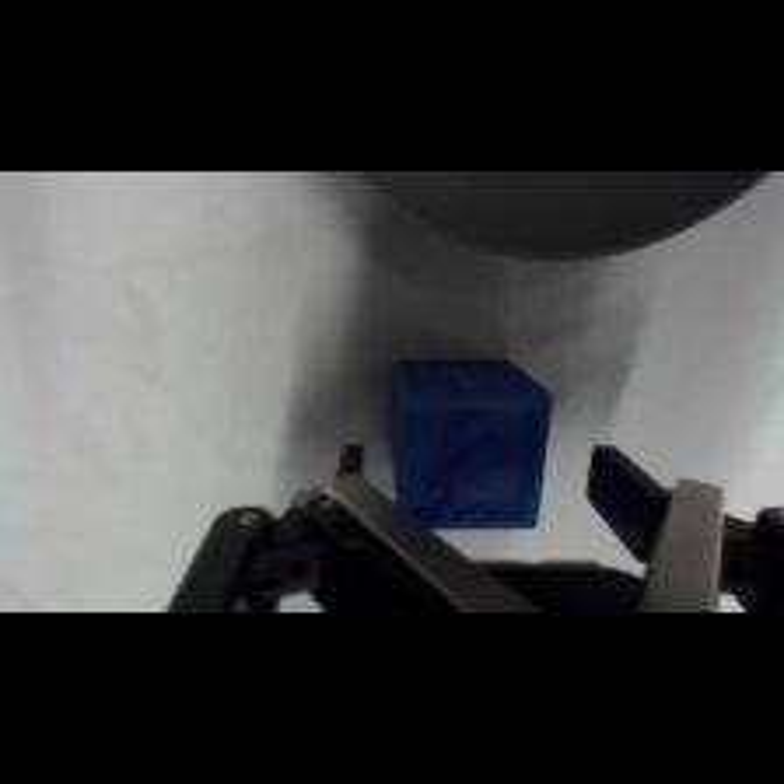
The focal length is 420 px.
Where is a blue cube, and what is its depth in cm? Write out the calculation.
Position in the image: (470, 435)
Opposite edges: (397, 444), (544, 444)
Size in pixels = 544 - 397 = 147 px
Physical size ≈ 5.5 cm
Depth = focal length × physical size / size in pixels = 420 × 5.5 / 147 = 15.7 cm
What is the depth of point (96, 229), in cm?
17.7
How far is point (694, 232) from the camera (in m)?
0.19
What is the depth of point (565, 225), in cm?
14.4
